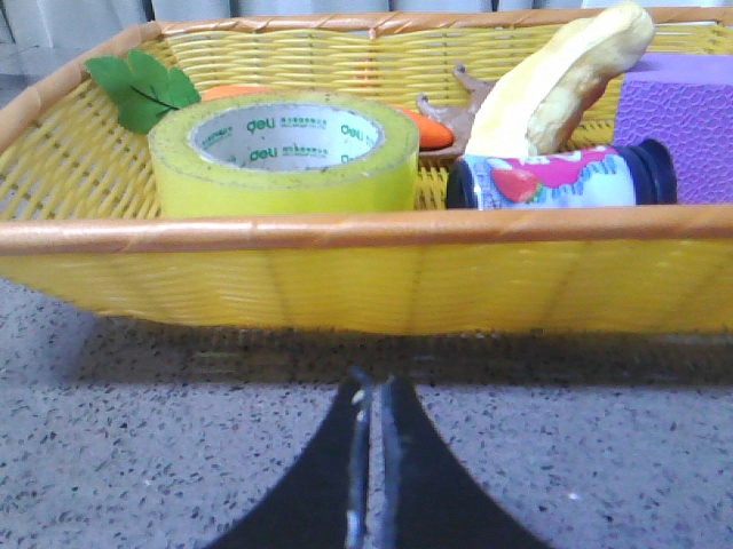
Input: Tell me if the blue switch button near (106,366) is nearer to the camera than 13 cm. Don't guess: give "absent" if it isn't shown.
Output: absent
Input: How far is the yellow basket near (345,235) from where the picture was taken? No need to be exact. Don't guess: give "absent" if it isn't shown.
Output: About 15 cm
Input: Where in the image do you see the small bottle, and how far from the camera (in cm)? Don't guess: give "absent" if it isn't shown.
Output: (561,184), 21 cm
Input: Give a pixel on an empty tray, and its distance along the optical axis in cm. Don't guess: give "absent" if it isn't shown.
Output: absent
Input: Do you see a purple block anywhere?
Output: Yes
